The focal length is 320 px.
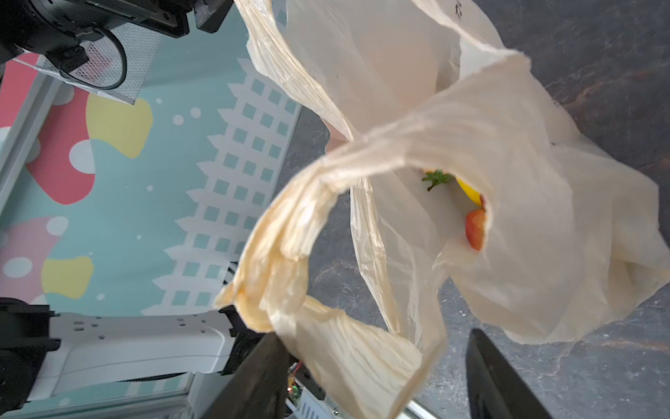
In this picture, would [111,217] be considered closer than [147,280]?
Yes

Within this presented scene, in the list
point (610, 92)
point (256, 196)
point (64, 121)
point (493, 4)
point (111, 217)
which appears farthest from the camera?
point (256, 196)

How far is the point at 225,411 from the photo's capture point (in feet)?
0.23

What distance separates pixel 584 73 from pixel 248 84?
26.53 inches

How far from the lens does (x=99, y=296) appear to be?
68.9 centimetres

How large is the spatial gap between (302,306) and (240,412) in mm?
30

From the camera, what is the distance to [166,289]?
2.494 ft

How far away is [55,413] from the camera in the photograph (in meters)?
0.69

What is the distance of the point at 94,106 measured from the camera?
0.61m

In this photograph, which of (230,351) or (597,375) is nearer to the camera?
(597,375)

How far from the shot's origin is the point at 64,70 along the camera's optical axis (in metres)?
0.31

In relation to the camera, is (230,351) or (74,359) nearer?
(74,359)

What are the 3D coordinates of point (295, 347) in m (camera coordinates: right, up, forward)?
(-0.010, -0.035, 0.097)

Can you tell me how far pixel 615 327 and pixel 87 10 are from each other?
1.692ft

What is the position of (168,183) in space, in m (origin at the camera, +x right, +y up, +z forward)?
(-0.336, 0.055, 0.715)

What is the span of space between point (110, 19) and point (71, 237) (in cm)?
51.0

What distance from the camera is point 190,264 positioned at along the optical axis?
78.1 centimetres

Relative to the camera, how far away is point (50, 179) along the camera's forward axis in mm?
603

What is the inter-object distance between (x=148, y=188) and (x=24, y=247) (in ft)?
0.62

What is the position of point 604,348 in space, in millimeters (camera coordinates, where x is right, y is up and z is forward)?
(266, -129, 303)

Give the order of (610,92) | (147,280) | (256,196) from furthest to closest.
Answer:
(256,196), (147,280), (610,92)

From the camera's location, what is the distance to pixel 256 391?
0.261 ft

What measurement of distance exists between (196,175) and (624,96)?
760 millimetres
